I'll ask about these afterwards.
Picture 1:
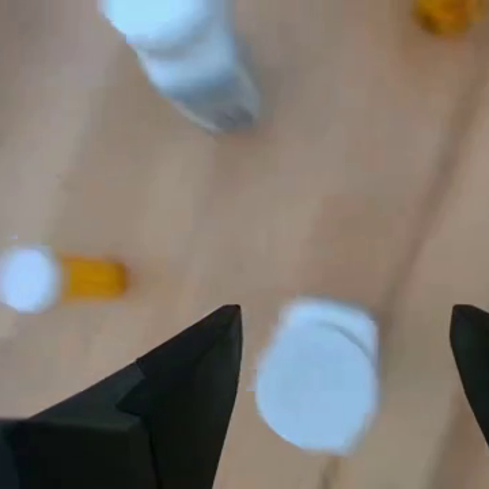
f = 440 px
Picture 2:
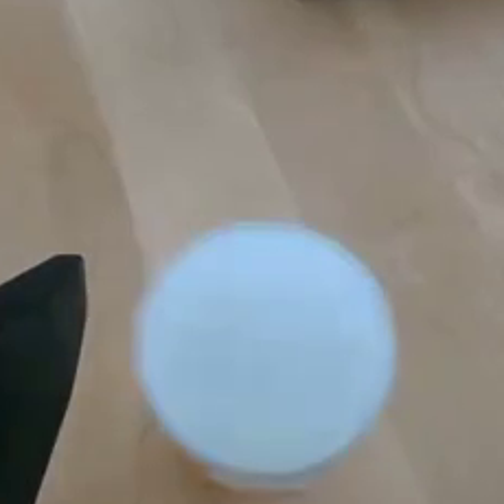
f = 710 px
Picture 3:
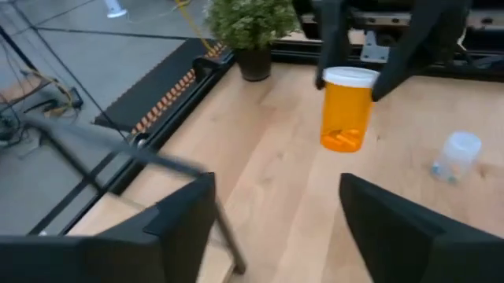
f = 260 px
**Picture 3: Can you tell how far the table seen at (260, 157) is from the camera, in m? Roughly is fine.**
0.40

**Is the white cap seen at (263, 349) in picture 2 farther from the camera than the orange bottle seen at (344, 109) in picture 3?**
No.

